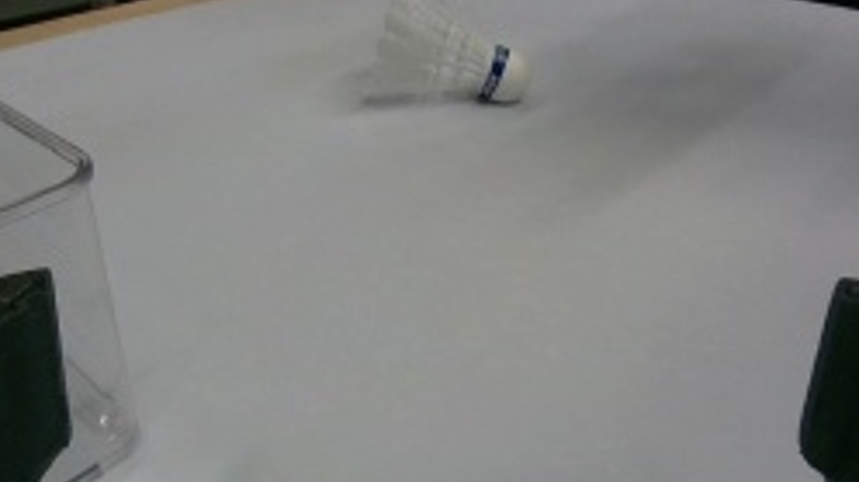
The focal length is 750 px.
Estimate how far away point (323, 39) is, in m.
0.453
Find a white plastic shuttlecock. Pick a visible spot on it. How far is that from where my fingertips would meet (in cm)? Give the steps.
Where the fingertips would meet: at (428, 324), depth ≈ 11.4 cm
White plastic shuttlecock: at (438, 57), depth ≈ 36.3 cm
Ahead = object depth − fingertip depth = 36.3 − 11.4 = 24.9 cm
Right of the fingertips ≈ 2.6 cm
Down from the fingertips ≈ -11.2 cm
Straight-line distance = √(ahead² + right² + down²) = √(24.9² + 2.6² + (-11.2)²) = 27.4 cm
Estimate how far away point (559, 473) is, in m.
0.190
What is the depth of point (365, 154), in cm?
32.9
